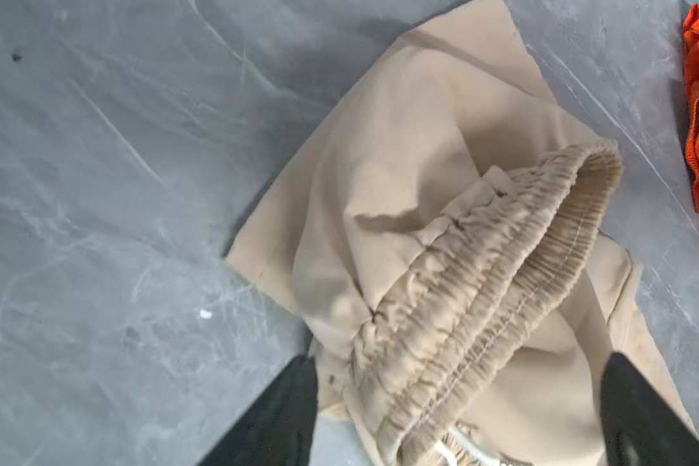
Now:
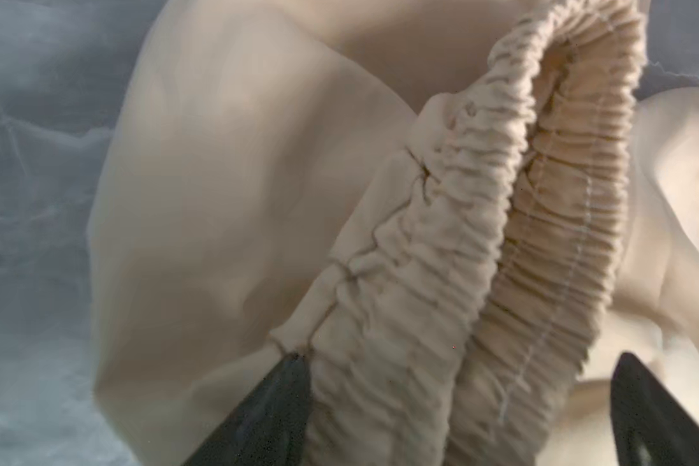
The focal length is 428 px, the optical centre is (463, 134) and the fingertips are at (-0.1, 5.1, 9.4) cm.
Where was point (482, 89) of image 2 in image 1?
[546, 166]
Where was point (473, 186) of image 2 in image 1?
[539, 201]
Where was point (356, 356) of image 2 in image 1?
[461, 255]
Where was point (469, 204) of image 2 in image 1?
[536, 208]
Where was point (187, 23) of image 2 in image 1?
[405, 69]
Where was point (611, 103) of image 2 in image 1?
[595, 197]
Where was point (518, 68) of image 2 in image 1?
[573, 162]
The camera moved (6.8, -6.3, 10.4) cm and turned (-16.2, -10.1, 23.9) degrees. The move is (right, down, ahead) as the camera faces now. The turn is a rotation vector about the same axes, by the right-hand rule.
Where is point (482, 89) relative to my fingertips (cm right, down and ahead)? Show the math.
In image 1: (546, 166)
Lens distortion: small
Without the rotation = (546, 166) rotated by (16.2, 10.1, -23.9) degrees = (610, -11)
Disparity in x = 610 - 482 = 128 px
Pixels from centre = 610 - 463 = 147 px
Depth = (focal length * move right - pixels from centre * move ahead) / disparity = (428 * 6.8 - 147 * 10.4) / 128 = (2910.4 - 1528.8) / 128 = 1381.6 / 128 = 10.8 cm
Right of the camera = (x - centre x) * depth / focal length = (482 - 463) * 10.8 / 428 = 0.5 cm
Down from the camera = (y - centre y) * depth / focal length = (89 - 134) * 10.8 / 428 = -1.1 cm
From the fingertips = (right, down, depth) - fingertips = (0.5, -1.1, 10.8) - (-0.1, 5.1, 9.4) = (0.6, -6.2, 1.4) cm
Would closing now pinch that exact spot? no
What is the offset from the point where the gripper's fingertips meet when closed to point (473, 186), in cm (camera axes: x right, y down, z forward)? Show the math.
In image 1: (539, 201)
Lens distortion: small
Without the rotation = (539, 201) rotated by (16.2, 10.1, -23.9) degrees = (616, 27)
Disparity in y = 27 - 186 = -159 px
Pixels from centre = 27 - 134 = -107 px
Depth = (focal length * move down - pixels from centre * move ahead) / disparity = (428 * (-6.3) - (-107) * 10.4) / (-159) = (-2696.4 - (-1112.8)) / (-159) = -1583.6 / (-159) = 10.0 cm
Right of the camera = (x - centre x) * depth / focal length = (473 - 463) * 10.0 / 428 = 0.2 cm
Down from the camera = (y - centre y) * depth / focal length = (186 - 134) * 10.0 / 428 = 1.2 cm
From the fingertips = (right, down, depth) - fingertips = (0.2, 1.2, 10.0) - (-0.1, 5.1, 9.4) = (0.3, -3.9, 0.6) cm
Would closing now pinch that exact spot? no
